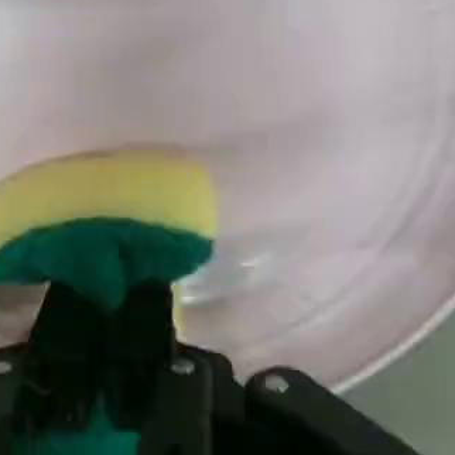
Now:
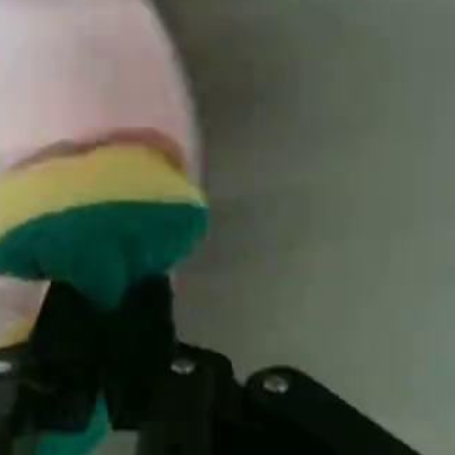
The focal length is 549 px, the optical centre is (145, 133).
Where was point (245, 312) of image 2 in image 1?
out of view
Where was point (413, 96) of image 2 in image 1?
out of view
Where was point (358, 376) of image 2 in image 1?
out of view
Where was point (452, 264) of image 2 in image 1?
out of view
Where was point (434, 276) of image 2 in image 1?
out of view
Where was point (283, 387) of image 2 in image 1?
on the gripper
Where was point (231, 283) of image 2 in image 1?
out of view
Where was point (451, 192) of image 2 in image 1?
out of view
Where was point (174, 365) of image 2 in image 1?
on the gripper
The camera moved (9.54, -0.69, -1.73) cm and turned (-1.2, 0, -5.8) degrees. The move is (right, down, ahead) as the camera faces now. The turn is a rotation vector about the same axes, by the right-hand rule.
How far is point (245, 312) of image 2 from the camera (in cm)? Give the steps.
Same point in image 1: out of view, so can't triangulate
Depth ~ 21.8 cm
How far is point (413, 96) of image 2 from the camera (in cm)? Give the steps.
Same point in image 1: out of view, so can't triangulate
Depth ~ 18.1 cm
